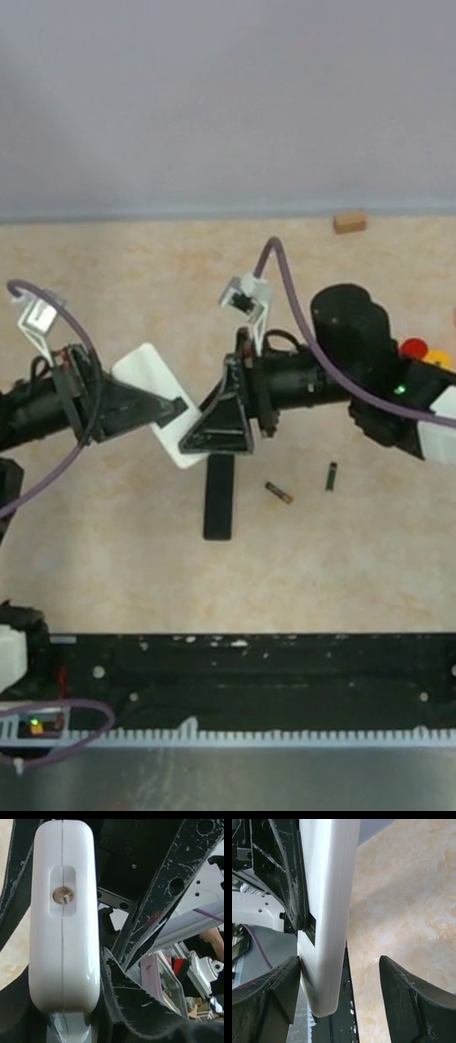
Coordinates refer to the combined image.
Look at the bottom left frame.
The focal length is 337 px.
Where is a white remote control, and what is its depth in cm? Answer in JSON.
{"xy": [62, 918], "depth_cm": 8.5}
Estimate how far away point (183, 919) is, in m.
0.884
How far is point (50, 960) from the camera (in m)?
0.081
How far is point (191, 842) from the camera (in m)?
0.173
